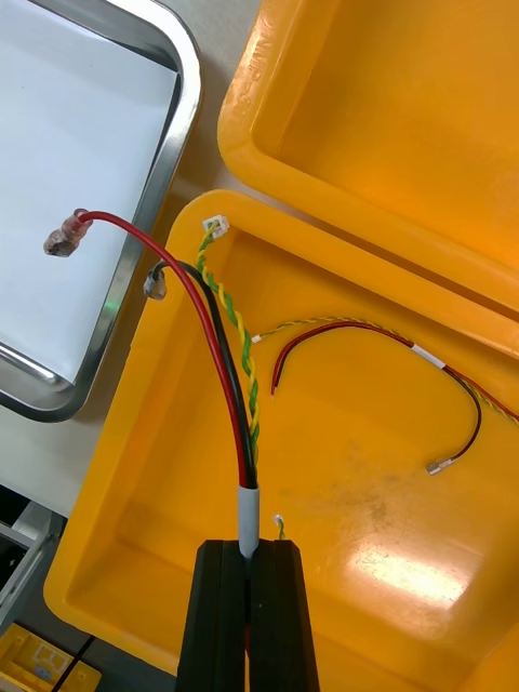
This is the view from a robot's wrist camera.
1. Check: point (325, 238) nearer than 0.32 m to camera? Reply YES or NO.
YES.
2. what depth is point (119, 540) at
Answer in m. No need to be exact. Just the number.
0.34
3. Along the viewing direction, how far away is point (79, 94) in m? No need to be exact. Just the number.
0.25
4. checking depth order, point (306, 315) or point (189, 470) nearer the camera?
point (306, 315)
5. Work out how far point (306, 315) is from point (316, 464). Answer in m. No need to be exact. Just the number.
0.11
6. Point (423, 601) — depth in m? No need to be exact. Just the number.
0.32
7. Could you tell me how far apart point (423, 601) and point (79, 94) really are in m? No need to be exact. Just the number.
0.42
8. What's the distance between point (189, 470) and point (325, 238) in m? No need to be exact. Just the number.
0.20
